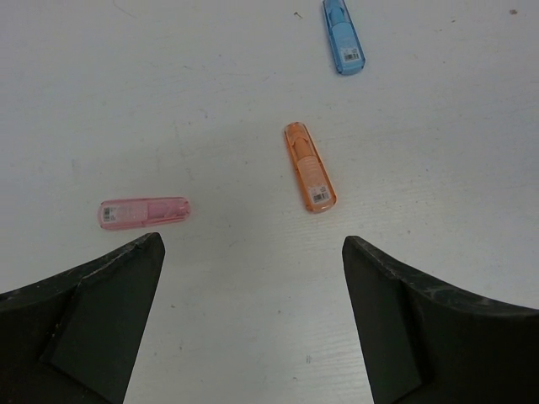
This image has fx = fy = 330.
[INFO] depth to the pink-capped marker at (x=120, y=214): 30.1 cm
[INFO] the pink-capped marker at (x=120, y=214) offset left or right of the gripper: 12.5 cm to the left
[INFO] the orange highlighter at (x=315, y=185) left or right of hand: right
[INFO] forward reach from the jaw tips to the orange highlighter at (x=315, y=185): 11.5 cm
